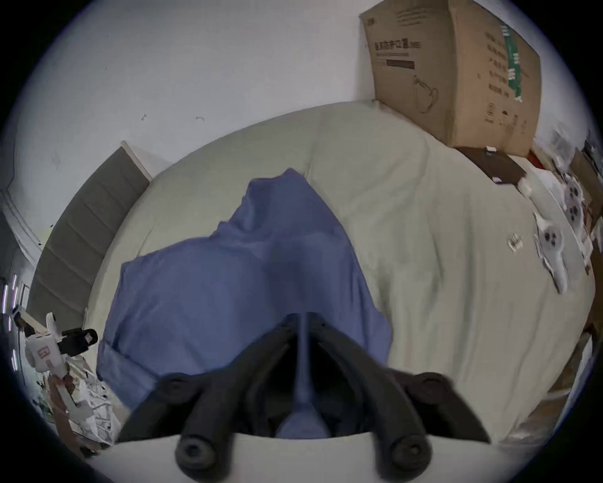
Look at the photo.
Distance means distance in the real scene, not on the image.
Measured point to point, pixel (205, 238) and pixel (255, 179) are 177 millimetres apart.
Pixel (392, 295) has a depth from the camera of 183 millimetres.
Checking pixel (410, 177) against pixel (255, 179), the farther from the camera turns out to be pixel (255, 179).
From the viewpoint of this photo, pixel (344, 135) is 438 millimetres away.
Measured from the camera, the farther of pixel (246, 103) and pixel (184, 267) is pixel (246, 103).
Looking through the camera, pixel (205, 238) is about 321 millimetres away.
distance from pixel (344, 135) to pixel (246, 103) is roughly 613 millimetres
